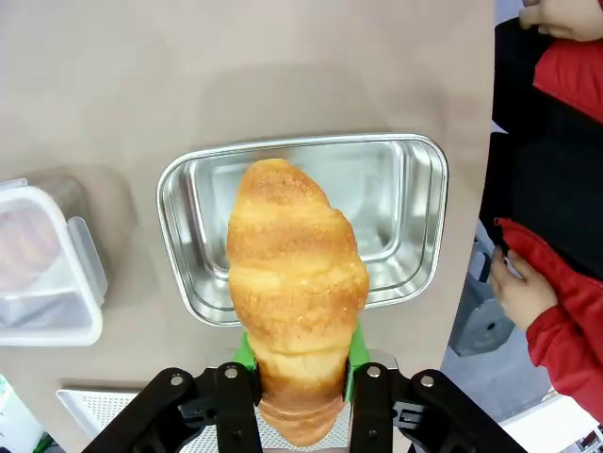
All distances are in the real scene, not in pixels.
the spot at pixel (104, 349)–the spot at pixel (313, 92) distance: 12.6 inches
closer to camera (the spot at pixel (584, 209) vs the spot at pixel (429, 400)): the spot at pixel (429, 400)
the spot at pixel (63, 141) depth: 8.4 inches
measured distance the spot at pixel (584, 209) to the spot at pixel (90, 132): 16.7 inches
greater camera distance (the spot at pixel (313, 92), the spot at pixel (104, 349)): the spot at pixel (104, 349)
the spot at pixel (90, 132) z-depth: 8.5 inches
